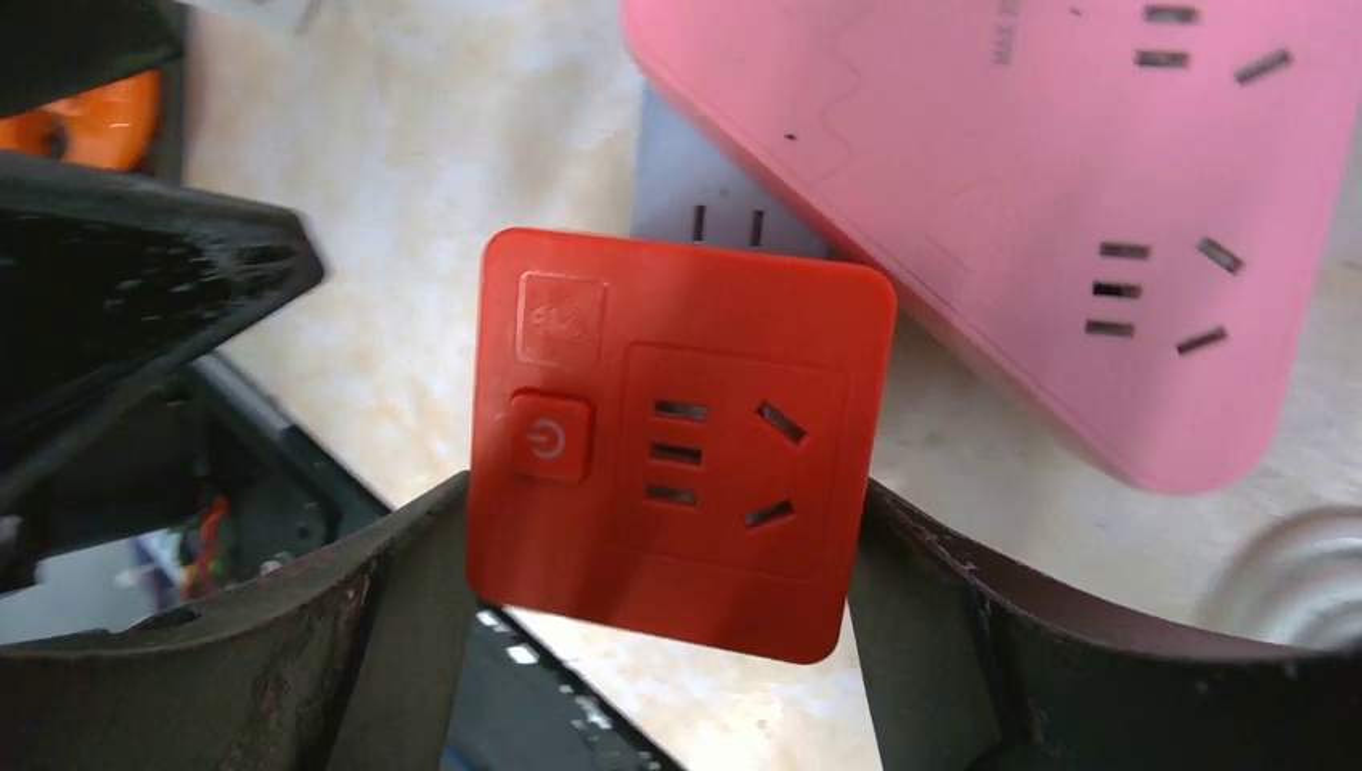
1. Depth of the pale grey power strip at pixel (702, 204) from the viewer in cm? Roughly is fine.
It's 15 cm away.
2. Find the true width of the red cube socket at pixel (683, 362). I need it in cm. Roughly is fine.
Probably around 6 cm.
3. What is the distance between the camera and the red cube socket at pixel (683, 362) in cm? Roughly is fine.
About 10 cm.
